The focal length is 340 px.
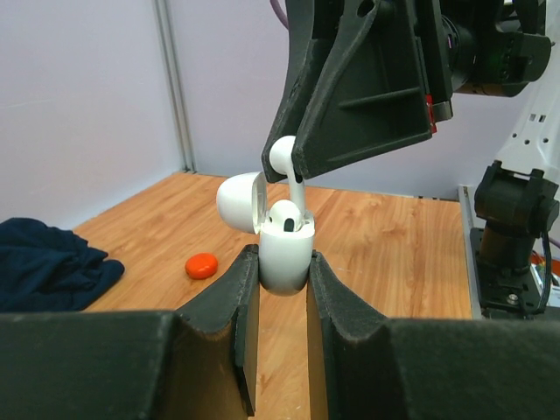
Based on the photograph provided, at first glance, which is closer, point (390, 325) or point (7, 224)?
point (390, 325)

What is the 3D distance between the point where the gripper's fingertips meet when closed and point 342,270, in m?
0.380

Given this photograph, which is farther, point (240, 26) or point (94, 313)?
point (240, 26)

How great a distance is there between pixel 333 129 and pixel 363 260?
0.424m

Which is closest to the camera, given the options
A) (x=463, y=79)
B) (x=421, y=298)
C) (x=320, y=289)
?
(x=320, y=289)

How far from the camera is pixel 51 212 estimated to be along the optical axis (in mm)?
654

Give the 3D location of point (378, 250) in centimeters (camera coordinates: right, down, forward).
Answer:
(15.1, 6.1, 55.5)

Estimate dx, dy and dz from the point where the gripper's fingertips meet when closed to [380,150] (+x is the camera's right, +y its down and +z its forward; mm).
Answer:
(43, -46, 2)

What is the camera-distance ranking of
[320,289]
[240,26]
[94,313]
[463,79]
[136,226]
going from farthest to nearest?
1. [240,26]
2. [136,226]
3. [463,79]
4. [320,289]
5. [94,313]

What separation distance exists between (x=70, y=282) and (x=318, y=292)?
48.6 cm

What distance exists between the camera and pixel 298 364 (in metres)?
0.367

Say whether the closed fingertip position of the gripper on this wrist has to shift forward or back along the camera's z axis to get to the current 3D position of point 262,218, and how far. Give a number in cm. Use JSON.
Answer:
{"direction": "back", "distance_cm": 1.9}

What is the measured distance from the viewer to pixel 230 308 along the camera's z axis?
0.082 m

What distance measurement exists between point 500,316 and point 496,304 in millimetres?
15

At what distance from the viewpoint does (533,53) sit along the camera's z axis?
9.64 inches

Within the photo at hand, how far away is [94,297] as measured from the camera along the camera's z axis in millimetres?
472

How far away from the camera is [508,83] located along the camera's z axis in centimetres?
25.0

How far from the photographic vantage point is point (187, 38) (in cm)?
85.7

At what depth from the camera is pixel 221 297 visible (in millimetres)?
90

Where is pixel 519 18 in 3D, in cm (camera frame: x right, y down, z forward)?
(17.5, -14.5, 25.3)

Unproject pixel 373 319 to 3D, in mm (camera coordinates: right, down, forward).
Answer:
(19, 23, 75)

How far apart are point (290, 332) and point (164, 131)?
71.1cm

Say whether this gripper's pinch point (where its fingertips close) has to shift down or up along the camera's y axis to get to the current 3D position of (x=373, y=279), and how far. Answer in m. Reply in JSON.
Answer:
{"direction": "down", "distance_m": 0.077}

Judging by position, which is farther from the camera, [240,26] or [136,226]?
[240,26]

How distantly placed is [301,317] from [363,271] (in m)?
0.131

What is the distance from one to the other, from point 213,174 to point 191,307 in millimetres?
969

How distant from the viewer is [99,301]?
0.474m
